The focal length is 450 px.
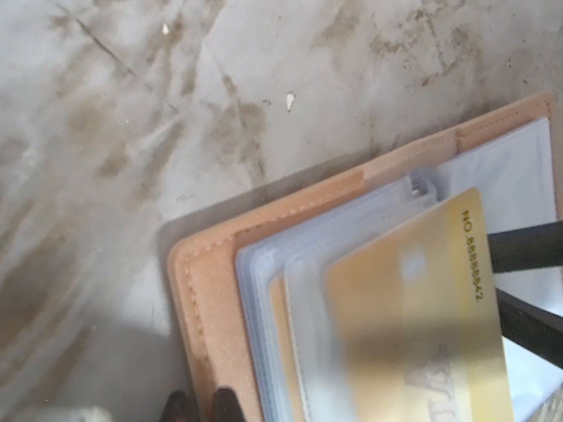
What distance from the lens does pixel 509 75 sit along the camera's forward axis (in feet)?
0.596

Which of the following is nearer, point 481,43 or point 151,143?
point 151,143

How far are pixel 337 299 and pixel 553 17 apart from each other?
0.161m

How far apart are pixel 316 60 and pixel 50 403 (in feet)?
0.312

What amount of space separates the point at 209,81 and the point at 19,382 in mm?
67

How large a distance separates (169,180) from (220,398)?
4.2 centimetres

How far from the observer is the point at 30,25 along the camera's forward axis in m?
0.073

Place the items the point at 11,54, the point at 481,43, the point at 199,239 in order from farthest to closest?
the point at 481,43 > the point at 199,239 > the point at 11,54

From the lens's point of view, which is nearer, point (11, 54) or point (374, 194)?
point (11, 54)

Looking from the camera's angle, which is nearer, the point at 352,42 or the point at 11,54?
the point at 11,54

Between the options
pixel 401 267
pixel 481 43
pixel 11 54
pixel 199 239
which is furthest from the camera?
pixel 481 43

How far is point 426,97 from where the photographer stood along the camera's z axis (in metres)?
0.150

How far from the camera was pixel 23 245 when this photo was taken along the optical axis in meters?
0.076

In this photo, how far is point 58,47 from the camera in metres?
0.077

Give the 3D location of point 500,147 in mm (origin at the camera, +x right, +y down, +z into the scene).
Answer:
(72, -21, 168)

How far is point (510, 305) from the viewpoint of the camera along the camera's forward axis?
0.154 m

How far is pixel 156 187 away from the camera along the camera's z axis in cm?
9.3

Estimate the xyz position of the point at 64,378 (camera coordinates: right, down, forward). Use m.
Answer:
(-0.042, 0.030, 0.084)

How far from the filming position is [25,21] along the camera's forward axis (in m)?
0.072

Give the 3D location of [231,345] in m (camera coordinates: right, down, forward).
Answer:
(-0.012, 0.028, 0.104)

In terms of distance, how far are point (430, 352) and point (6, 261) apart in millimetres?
106

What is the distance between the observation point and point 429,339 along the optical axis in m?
0.130

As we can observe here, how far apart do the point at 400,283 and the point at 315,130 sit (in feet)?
0.135
